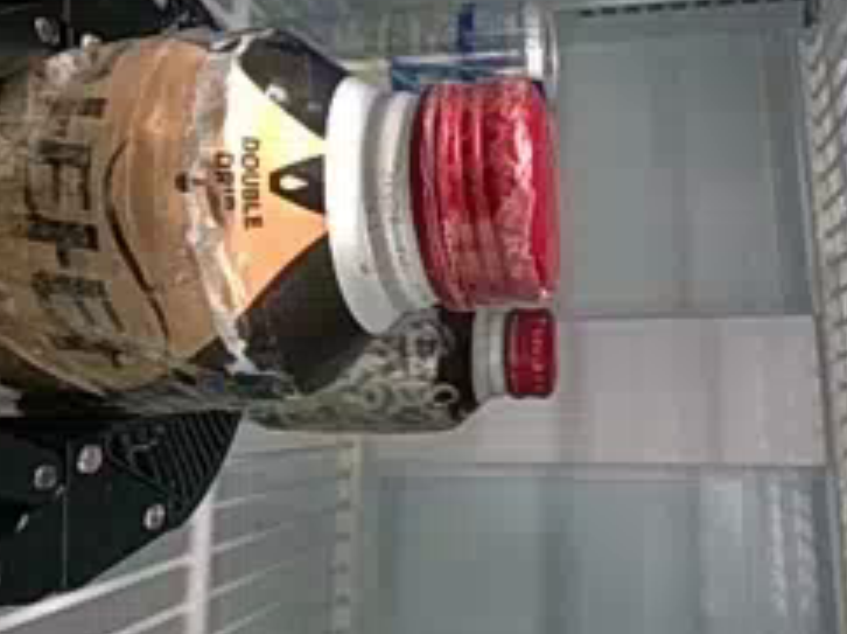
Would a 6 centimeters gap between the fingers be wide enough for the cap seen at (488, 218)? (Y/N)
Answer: Y
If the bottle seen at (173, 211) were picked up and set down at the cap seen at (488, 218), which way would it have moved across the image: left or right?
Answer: right
